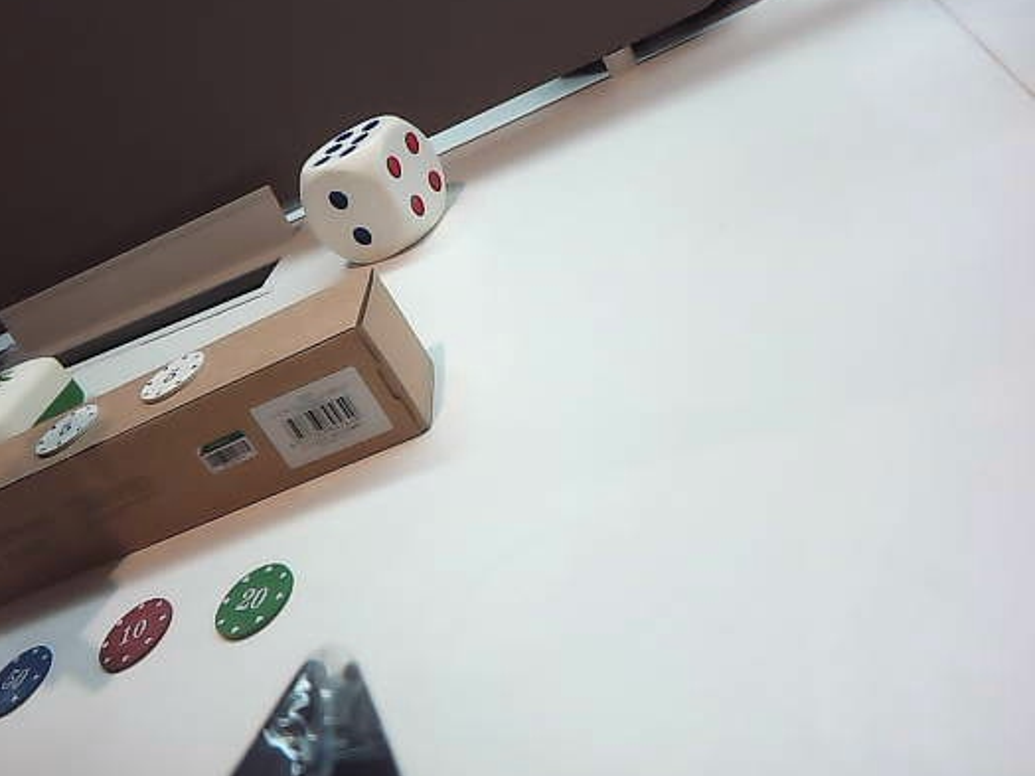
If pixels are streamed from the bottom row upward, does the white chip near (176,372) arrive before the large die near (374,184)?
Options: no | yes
yes
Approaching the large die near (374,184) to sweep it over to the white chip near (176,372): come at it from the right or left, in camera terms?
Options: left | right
right
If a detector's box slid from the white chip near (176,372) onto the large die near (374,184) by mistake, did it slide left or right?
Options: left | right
right
